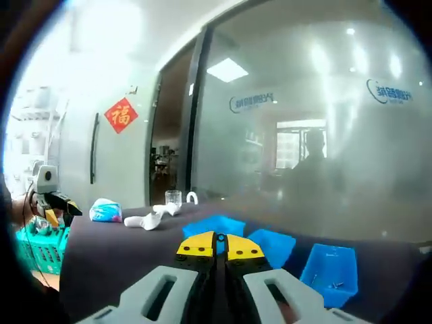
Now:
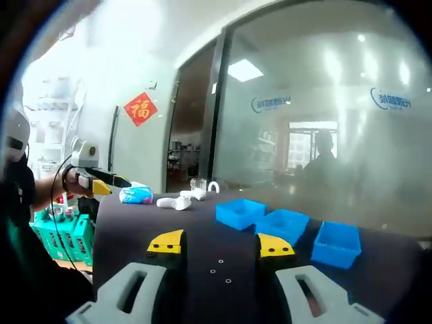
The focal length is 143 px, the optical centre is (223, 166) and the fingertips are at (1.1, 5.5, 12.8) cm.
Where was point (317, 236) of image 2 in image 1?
[306, 264]
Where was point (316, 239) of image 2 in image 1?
[306, 268]
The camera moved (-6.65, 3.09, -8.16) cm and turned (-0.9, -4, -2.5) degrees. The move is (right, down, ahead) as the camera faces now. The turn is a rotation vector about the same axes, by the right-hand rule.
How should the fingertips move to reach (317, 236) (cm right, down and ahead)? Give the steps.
In image 1: (306, 264)
Lens distortion: too large to triangulate
Depth ≈ 25.2 cm
Right of the camera ≈ 21.9 cm
Down from the camera ≈ 16.4 cm
Offset = (right, down, depth) − fingertips = (21.9, 16.4, 25.2) − (1.1, 5.5, 12.8) = (20.8, 10.9, 12.4) cm
Would the fingertips close on that exact spot? no
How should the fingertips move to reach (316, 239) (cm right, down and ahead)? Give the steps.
In image 1: (306, 268)
Lens distortion: too large to triangulate
Depth ≈ 24.0 cm
Right of the camera ≈ 20.9 cm
Down from the camera ≈ 16.5 cm
Offset = (right, down, depth) − fingertips = (20.9, 16.5, 24.0) − (1.1, 5.5, 12.8) = (19.8, 11.0, 11.2) cm
Would the fingertips close on that exact spot? no
